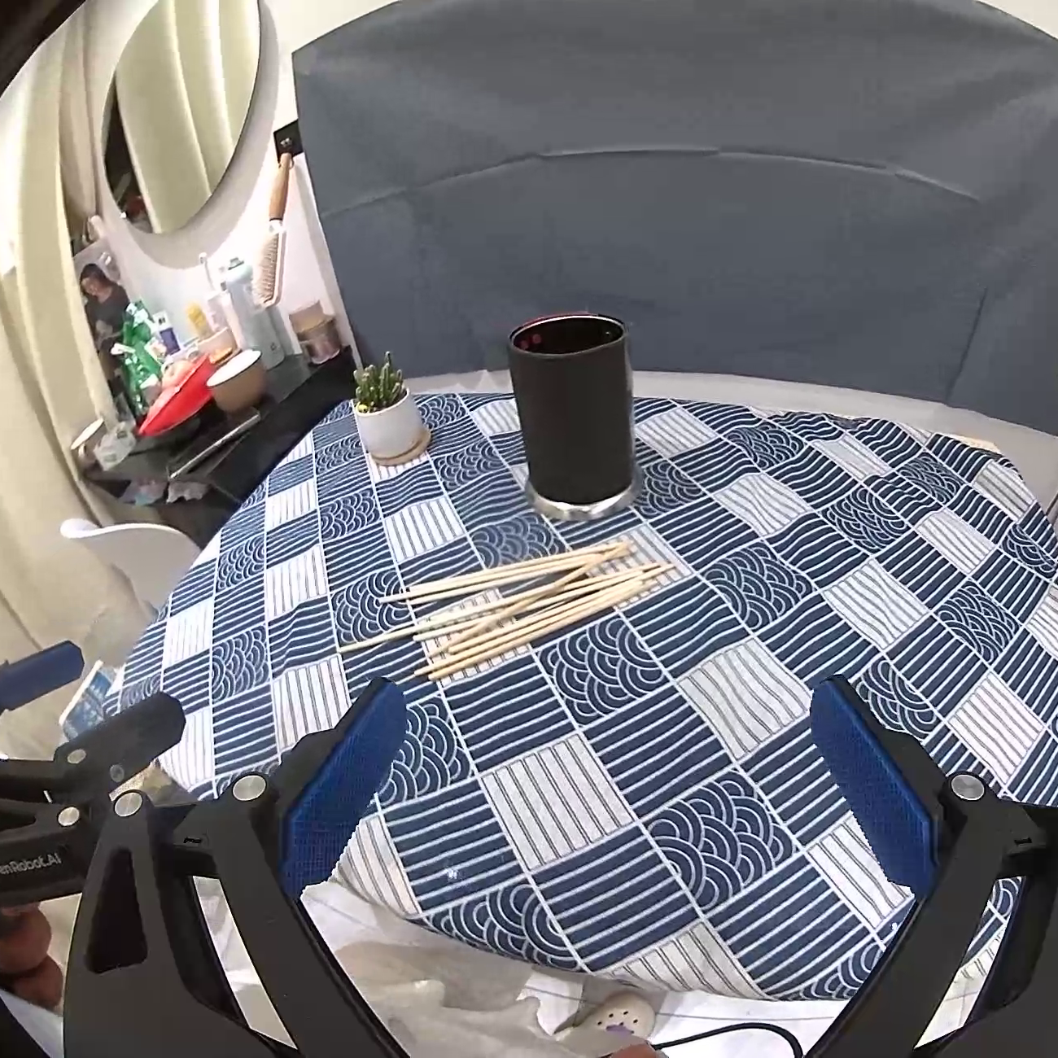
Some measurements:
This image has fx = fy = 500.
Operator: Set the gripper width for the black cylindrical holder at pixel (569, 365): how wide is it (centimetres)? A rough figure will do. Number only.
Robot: 10
